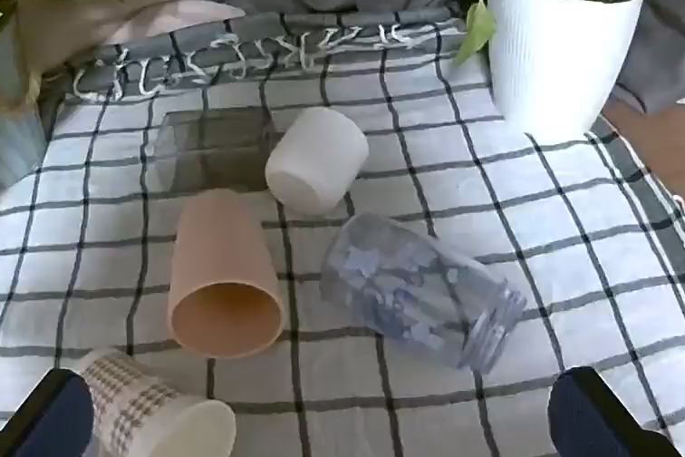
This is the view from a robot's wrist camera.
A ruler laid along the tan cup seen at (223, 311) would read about twelve centimetres.
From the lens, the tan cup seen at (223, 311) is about thirty-seven centimetres away.
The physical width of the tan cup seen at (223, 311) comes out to seven centimetres.
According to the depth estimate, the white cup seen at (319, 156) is forty-two centimetres from the camera.
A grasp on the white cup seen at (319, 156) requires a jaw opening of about six centimetres.
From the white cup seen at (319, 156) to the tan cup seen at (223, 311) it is thirteen centimetres.
